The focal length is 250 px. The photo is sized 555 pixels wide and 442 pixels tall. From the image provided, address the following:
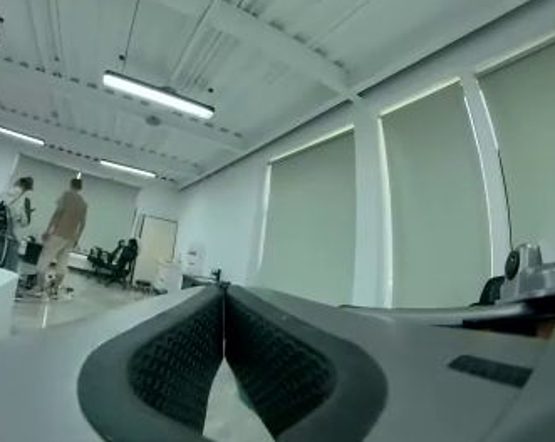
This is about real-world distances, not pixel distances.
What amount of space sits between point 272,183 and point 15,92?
4.306m

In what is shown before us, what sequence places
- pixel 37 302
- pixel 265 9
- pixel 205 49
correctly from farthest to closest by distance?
pixel 37 302 → pixel 205 49 → pixel 265 9

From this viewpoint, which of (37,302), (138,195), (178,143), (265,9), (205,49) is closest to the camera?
(265,9)

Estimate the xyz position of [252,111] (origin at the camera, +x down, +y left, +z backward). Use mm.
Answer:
(-1374, 285, -2978)

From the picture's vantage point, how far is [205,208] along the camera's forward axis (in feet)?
16.015

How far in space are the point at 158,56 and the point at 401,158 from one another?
2.505 m

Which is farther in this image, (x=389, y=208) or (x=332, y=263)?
(x=332, y=263)

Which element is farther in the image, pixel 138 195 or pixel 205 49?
pixel 138 195

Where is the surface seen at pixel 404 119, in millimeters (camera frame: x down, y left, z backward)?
(-871, -1201, -2162)

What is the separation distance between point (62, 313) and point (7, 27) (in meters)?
3.493

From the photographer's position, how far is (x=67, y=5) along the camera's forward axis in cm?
116.4

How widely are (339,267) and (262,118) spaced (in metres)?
2.029

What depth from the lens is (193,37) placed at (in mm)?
1504

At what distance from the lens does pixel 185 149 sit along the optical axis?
434.4cm

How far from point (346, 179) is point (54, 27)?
3.367 metres

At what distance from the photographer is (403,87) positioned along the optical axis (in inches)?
81.84

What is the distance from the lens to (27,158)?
3.631 metres

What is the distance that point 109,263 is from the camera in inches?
190.18

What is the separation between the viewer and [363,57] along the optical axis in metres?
2.009

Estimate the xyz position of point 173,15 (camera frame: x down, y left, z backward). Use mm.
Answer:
(-1640, 782, -1489)

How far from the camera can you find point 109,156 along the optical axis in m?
4.115

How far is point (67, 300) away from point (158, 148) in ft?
10.172

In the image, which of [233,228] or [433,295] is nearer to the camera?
[433,295]
